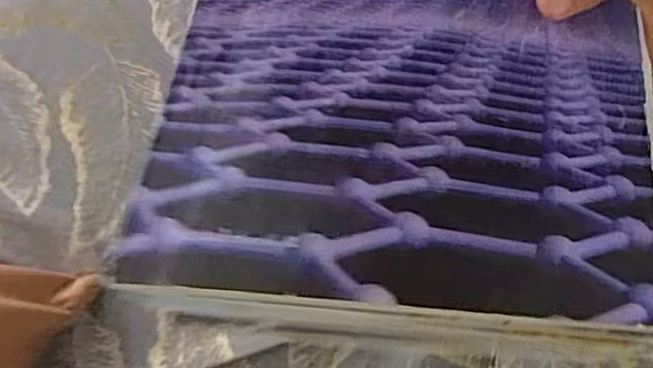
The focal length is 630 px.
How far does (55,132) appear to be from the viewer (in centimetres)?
66.7

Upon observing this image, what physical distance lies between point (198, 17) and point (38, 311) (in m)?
0.367

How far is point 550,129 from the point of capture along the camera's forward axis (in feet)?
0.841

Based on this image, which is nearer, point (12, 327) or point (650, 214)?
point (650, 214)

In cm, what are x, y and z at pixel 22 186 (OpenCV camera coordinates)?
(-27.4, -0.4, 66.2)

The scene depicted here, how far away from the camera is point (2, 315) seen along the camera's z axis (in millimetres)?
563

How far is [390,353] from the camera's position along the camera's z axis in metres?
0.562

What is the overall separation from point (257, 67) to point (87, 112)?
42.9cm

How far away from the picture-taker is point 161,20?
0.663m

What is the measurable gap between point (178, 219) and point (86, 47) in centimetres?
47.3

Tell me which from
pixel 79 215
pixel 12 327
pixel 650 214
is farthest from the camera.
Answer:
pixel 79 215

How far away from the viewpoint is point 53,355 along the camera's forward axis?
62.5 cm

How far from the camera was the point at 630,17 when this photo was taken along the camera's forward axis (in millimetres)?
271

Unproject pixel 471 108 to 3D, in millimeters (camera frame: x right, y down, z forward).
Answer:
(63, -32, 262)

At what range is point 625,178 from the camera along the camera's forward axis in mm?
242

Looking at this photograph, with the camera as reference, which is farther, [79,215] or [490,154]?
[79,215]

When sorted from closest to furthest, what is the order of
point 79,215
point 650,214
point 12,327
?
point 650,214 → point 12,327 → point 79,215

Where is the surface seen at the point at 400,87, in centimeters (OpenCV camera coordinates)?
(3.3, -4.2, 26.7)

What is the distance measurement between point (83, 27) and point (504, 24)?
52.3cm

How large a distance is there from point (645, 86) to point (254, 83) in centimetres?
17.4

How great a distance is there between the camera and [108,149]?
65.5 centimetres

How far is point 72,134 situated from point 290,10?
1.418ft
